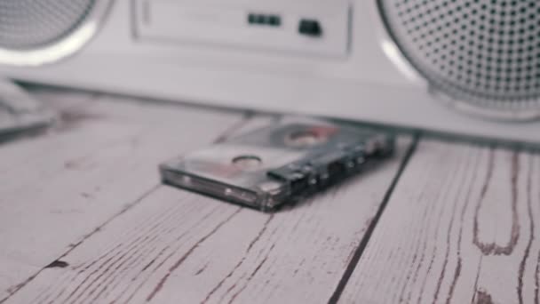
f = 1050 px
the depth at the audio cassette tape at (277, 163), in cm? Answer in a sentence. The distance between the camera and the audio cassette tape at (277, 163) comes out to 47.9 cm.
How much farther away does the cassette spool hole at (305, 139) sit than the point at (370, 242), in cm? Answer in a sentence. From the camera, the cassette spool hole at (305, 139) is more distant than the point at (370, 242) by 8.2 cm.
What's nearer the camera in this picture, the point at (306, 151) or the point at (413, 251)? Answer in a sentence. Of the point at (306, 151) and the point at (413, 251), the lower depth value goes to the point at (413, 251).
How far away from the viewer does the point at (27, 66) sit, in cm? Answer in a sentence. Seen from the camera, the point at (27, 66) lies at a depth of 61.9 cm.
